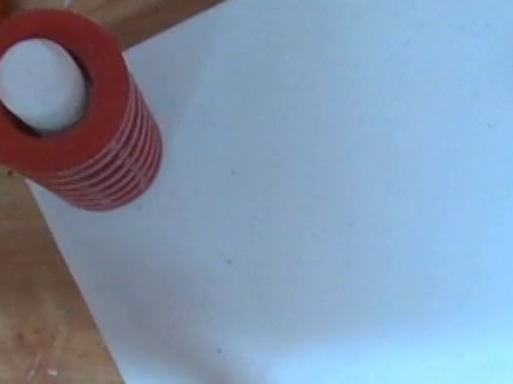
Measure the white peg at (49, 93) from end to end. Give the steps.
Real span ≈ 1.6 cm
Endpoints: (7, 50), (76, 120)
Span in the image = √((76 − 7)² + (120 − 50)²) = 98 px
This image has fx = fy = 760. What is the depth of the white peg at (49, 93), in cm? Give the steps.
Distance from the camera = focal length × real span / span in the image = 760 × 1.6 / 98 = 12.4 cm
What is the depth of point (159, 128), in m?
0.183
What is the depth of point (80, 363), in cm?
19.2
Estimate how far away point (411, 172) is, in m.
0.182
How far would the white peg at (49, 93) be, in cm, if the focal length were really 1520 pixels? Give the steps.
Distance from the camera = focal length × real span / span in the image = 1520 × 1.6 / 98 = 24.8 cm
